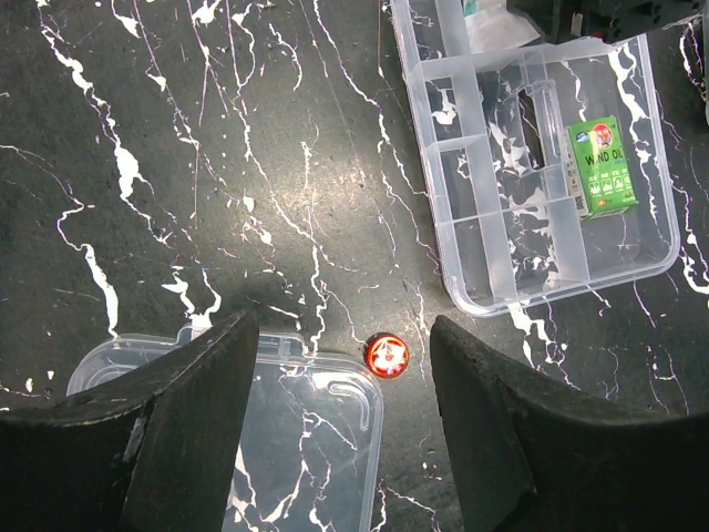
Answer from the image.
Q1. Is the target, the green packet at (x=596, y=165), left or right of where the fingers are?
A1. Compared with the jaws, the green packet at (x=596, y=165) is off to the right.

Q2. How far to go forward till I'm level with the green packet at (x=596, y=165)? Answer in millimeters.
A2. To be level with the green packet at (x=596, y=165), the gripper must still advance 135 mm.

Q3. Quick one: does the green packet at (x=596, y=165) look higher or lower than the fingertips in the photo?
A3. The green packet at (x=596, y=165) is higher in the photo.

